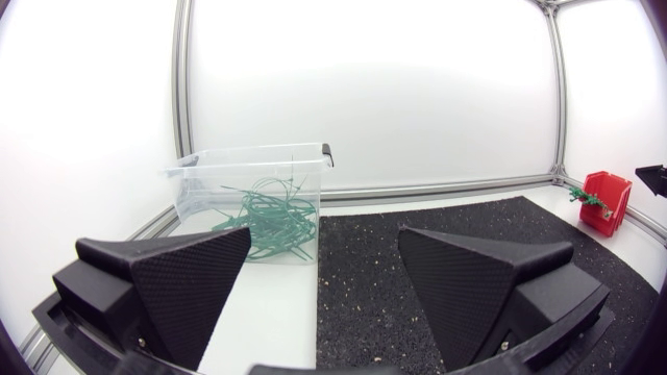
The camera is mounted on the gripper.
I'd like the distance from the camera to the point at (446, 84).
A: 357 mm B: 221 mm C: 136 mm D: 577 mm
D: 577 mm
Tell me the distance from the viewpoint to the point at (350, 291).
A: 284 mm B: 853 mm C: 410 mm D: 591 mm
A: 284 mm
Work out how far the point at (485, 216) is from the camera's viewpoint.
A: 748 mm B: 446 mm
B: 446 mm
